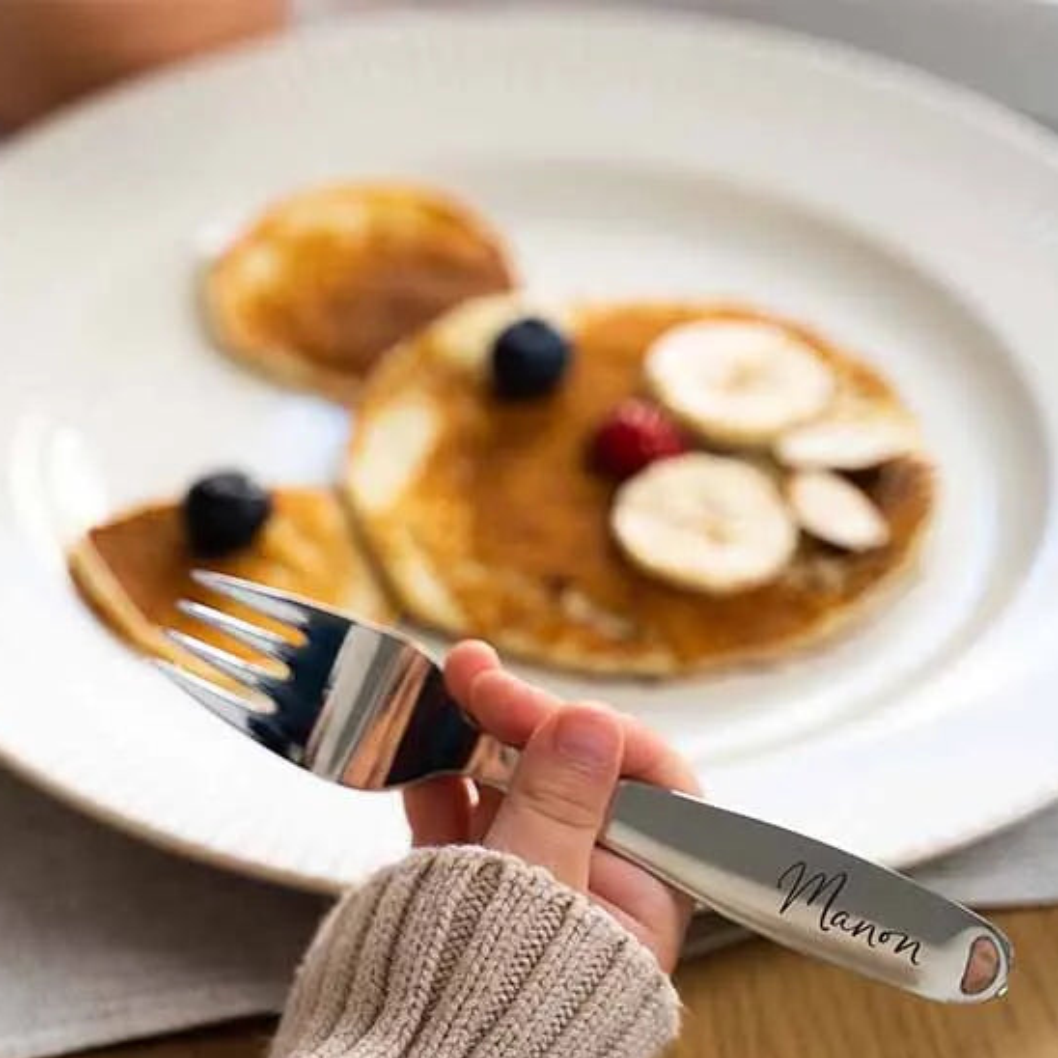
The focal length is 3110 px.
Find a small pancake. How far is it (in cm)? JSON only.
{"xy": [549, 514], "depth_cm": 59.0}
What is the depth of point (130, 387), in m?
0.60
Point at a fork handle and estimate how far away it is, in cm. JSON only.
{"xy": [798, 889], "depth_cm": 45.9}
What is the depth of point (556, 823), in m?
0.47
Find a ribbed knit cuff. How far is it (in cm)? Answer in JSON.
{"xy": [485, 995], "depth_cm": 45.6}
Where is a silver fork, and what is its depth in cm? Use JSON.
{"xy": [665, 833], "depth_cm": 46.7}
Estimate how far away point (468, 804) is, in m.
0.49
